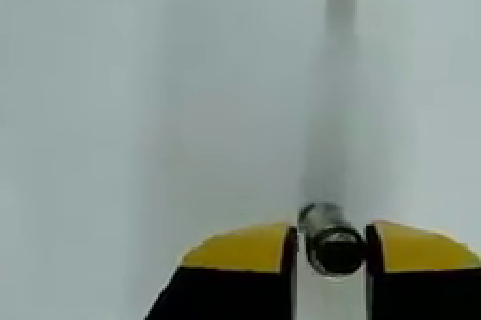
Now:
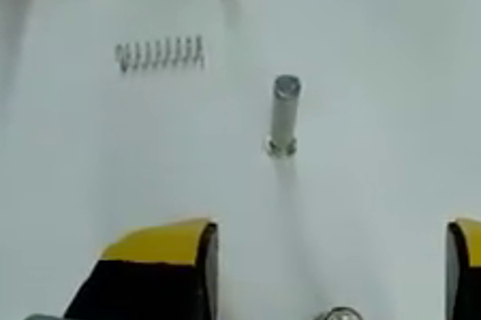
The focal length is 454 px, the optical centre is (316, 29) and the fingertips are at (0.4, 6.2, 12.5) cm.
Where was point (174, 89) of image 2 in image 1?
out of view
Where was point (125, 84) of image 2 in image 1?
out of view
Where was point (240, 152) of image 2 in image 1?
out of view
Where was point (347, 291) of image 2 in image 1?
[369, 183]
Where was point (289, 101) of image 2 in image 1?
out of view
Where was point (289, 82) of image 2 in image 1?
out of view
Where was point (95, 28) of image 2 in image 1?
out of view
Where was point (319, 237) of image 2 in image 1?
[358, 106]
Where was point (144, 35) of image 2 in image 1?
out of view
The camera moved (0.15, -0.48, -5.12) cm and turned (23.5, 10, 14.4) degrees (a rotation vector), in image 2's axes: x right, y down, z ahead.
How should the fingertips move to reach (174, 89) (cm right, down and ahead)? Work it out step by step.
Match in image 1: out of view, so can't triangulate
Estimated depth ≈ 24.9 cm
Right of the camera ≈ -8.1 cm
Down from the camera ≈ 3.5 cm
From the fingertips = (right, down, depth) - fingertips = (-8.1, 3.5, 24.9) - (0.4, 6.2, 12.5) = (-8.5, -2.7, 12.4) cm
Between the fingers? no
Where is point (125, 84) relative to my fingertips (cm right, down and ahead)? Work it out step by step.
Match in image 1: out of view, so can't triangulate
Estimated depth ≈ 24.6 cm
Right of the camera ≈ -11.2 cm
Down from the camera ≈ 3.2 cm
From the fingertips = (right, down, depth) - fingertips = (-11.2, 3.2, 24.6) - (0.4, 6.2, 12.5) = (-11.6, -3.0, 12.1) cm
Between the fingers? no
